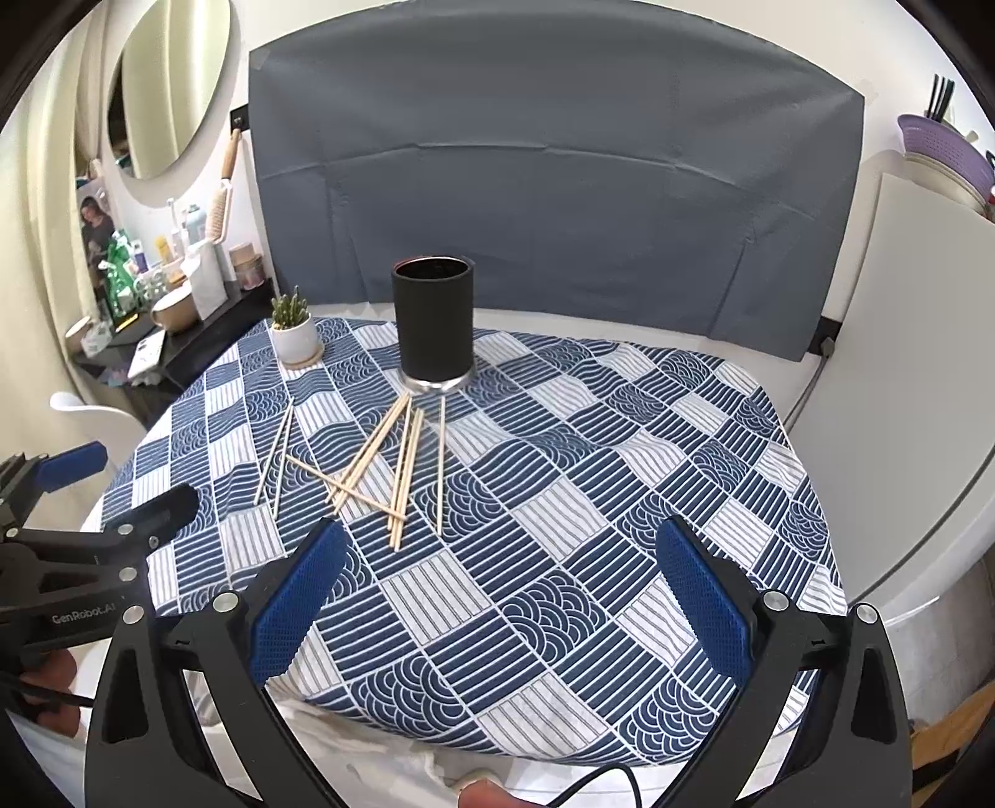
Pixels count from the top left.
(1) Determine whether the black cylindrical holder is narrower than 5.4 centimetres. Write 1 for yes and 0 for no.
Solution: 0
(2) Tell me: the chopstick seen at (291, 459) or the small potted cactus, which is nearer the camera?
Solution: the chopstick
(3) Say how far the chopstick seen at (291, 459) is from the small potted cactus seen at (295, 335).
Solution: 22.0 centimetres
